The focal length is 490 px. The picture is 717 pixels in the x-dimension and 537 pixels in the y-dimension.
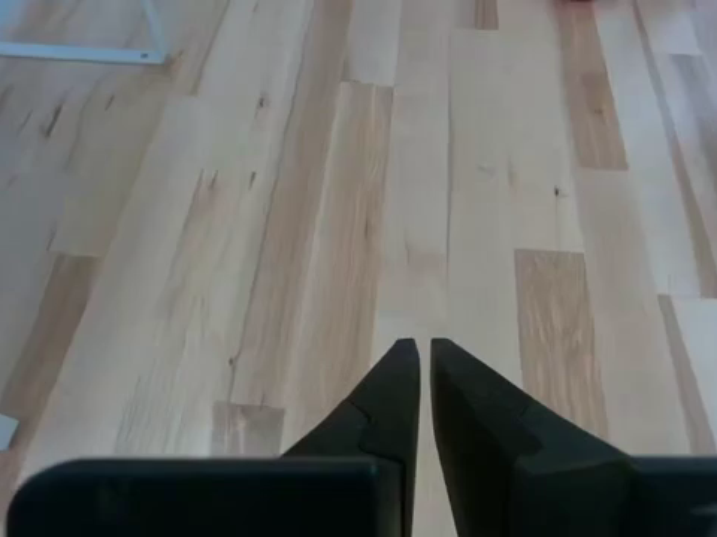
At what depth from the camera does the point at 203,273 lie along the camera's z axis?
31.2 centimetres

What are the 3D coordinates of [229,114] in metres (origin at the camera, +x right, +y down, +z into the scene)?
(-0.099, -0.119, 0.379)

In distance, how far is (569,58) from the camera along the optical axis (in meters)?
0.407

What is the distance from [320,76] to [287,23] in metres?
0.077

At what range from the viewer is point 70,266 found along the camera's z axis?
0.317 meters

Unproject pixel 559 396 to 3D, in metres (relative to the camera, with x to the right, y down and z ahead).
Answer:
(0.115, 0.073, 0.269)

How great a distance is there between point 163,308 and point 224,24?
0.896 ft

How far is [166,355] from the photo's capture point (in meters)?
0.286

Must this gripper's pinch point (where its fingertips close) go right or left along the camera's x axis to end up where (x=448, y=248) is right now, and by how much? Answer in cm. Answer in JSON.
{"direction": "right", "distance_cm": 4.4}

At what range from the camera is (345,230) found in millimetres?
325

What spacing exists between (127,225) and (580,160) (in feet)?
1.064

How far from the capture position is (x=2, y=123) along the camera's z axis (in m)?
0.379

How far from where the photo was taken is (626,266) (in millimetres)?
308

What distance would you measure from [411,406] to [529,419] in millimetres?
18

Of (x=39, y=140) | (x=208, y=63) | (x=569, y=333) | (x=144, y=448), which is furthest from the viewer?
(x=208, y=63)

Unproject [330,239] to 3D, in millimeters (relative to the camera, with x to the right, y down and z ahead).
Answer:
(-18, -19, 322)

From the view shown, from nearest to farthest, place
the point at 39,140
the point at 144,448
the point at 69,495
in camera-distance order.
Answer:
the point at 69,495 → the point at 144,448 → the point at 39,140

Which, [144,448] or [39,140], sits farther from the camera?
[39,140]

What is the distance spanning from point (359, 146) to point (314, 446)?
0.321 m

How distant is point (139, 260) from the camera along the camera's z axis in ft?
1.041

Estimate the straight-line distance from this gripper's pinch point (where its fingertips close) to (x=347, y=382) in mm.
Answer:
175

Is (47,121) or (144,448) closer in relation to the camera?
(144,448)

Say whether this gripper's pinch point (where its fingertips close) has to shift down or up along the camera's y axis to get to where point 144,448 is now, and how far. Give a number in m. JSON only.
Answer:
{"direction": "down", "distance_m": 0.076}

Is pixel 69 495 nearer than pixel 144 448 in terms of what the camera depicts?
Yes

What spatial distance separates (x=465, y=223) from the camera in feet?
1.072

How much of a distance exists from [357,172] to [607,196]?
179 mm

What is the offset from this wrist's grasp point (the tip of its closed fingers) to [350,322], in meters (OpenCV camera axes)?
(-0.020, 0.013, 0.185)
